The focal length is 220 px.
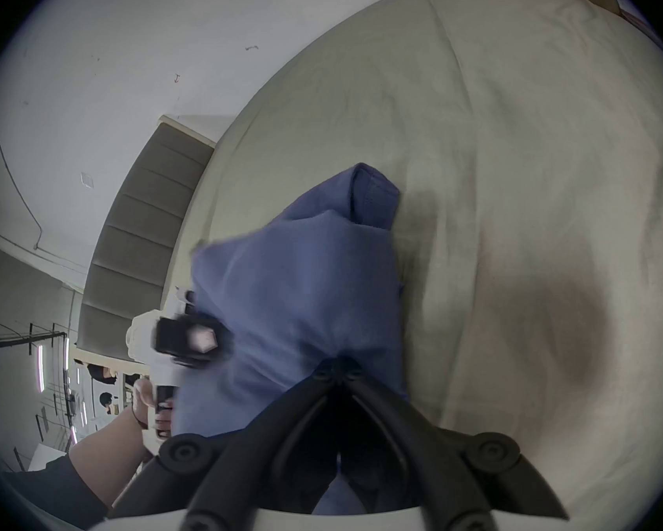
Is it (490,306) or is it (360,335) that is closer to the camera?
(490,306)

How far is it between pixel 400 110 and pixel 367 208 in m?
0.092

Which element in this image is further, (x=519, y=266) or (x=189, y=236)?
(x=189, y=236)

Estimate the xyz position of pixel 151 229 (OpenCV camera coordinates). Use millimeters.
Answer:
(-765, -156, 735)

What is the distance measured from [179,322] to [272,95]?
0.581 metres

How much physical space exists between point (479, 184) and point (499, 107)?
62mm

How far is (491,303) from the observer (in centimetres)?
7.3

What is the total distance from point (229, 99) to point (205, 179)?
495 mm

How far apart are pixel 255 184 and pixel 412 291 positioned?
250 millimetres

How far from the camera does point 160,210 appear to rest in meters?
0.772

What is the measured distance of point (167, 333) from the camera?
0.159 meters

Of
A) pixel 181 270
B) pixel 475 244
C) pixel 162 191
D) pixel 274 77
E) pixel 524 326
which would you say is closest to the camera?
pixel 524 326

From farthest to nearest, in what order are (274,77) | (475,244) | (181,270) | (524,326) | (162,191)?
(162,191), (274,77), (181,270), (475,244), (524,326)

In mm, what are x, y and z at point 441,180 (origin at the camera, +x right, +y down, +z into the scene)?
(57, -45, 102)

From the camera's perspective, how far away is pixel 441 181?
0.102 meters

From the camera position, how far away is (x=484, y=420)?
5.9 cm

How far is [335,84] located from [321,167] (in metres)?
0.163

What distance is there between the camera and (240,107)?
851mm

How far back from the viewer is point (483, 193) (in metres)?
0.085

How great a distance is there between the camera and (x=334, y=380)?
3.24 inches

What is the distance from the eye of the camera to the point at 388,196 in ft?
0.383

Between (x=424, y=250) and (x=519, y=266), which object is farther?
(x=424, y=250)

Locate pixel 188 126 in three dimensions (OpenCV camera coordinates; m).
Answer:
(-0.791, -0.766, 0.909)
